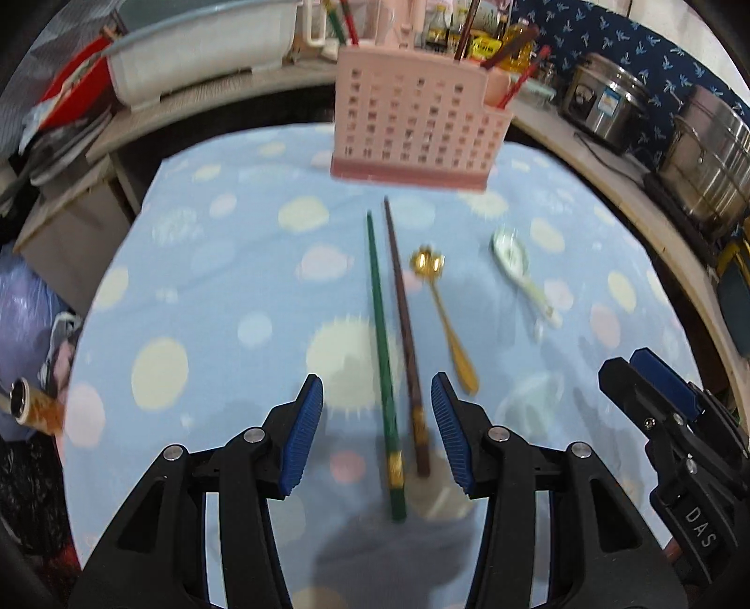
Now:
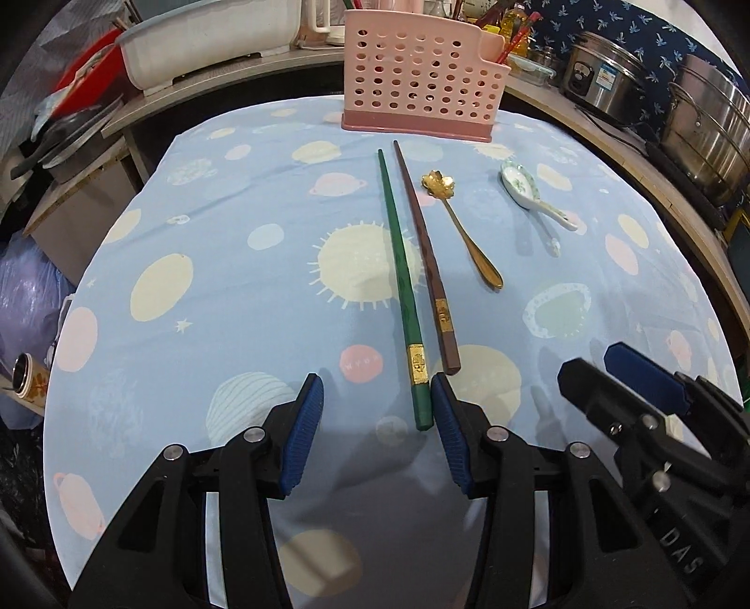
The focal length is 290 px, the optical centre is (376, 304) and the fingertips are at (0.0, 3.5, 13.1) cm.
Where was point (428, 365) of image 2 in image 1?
[404, 471]
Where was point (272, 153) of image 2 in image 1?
[258, 211]
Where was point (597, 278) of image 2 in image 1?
[576, 361]
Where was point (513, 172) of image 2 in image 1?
[506, 241]
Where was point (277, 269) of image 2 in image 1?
[268, 371]
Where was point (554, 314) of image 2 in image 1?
[524, 411]
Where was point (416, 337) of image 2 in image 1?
[395, 445]
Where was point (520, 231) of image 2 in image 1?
[505, 316]
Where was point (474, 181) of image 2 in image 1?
[464, 253]
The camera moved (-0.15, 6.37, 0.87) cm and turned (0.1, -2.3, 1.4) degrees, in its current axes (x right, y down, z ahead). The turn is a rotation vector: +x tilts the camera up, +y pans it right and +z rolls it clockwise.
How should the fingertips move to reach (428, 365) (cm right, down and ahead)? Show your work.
Same point in image 1: (404, 471)
Lens distortion: too large to triangulate
Estimated depth ≈ 13.4 cm
Right of the camera = (x − centre x) × depth ÷ focal length = (428 − 376) × 13.4 ÷ 290 = 2.4 cm
Down from the camera = (y − centre y) × depth ÷ focal length = (365 − 304) × 13.4 ÷ 290 = 2.8 cm
Offset = (right, down, depth) − fingertips = (2.4, 2.8, 13.4) − (0.0, 3.5, 13.1) = (2.4, -0.7, 0.3) cm
Would the fingertips close on that exact spot? maybe
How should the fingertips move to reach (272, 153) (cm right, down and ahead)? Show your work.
Same point in image 1: (258, 211)
Lens distortion: too large to triangulate
Estimated depth ≈ 24.3 cm
Right of the camera ≈ -10.1 cm
Down from the camera ≈ -14.8 cm
Offset = (right, down, depth) − fingertips = (-10.1, -14.8, 24.3) − (0.0, 3.5, 13.1) = (-10.1, -18.3, 11.2) cm
Would the fingertips close on that exact spot? no
